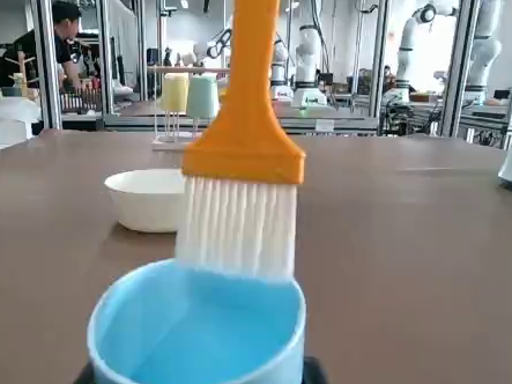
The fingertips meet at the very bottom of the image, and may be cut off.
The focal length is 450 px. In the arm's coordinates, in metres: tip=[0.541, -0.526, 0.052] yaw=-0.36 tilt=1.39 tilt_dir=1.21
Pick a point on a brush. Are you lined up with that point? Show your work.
Brush: pixel (244, 168)
Spot straight below the gripper: (208, 372)
Gap right in the image ≈ 0.012 m
Gap up in the image ≈ 0.008 m
Image right, in the arm's axes = (cos(yaw), sin(yaw)) = (cos(-0.36), sin(-0.36)) = (0.936, -0.352)
Image up, in the arm's axes = (-sin(yaw), cos(yaw)) = (0.352, 0.936)
Move = gap right * image right + gap up * image up = 0.012 * (0.936, -0.352) + 0.008 * (0.352, 0.936) = (0.014, 0.003) m
Target = tip + move = (0.541, -0.526) + (0.014, 0.003) = (0.555, -0.523) m
Distance to move = sqrt(0.014^2 + 0.003^2) = 0.014 m
Lined up (within 0.02 m)? 0.014 < 0.02, so yes
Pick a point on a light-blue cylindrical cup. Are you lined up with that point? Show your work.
Light-blue cylindrical cup: pixel (198, 351)
Spot straight below the gripper: (208, 372)
Gap right in the image ≈ -0.005 m
Gap up in the image ≈ 0.013 m
Image right, in the arm's axes = (cos(yaw), sin(yaw)) = (cos(-0.36), sin(-0.36)) = (0.936, -0.352)
Image up, in the arm's axes = (-sin(yaw), cos(yaw)) = (0.352, 0.936)
Move = gap right * image right + gap up * image up = -0.005 * (0.936, -0.352) + 0.013 * (0.352, 0.936) = (0.000, 0.014) m
Target = tip + move = (0.541, -0.526) + (0.000, 0.014) = (0.541, -0.512) m
Distance to move = sqrt(0.000^2 + 0.014^2) = 0.014 m
Lined up (within 0.02 m)? 0.014 < 0.02, so yes
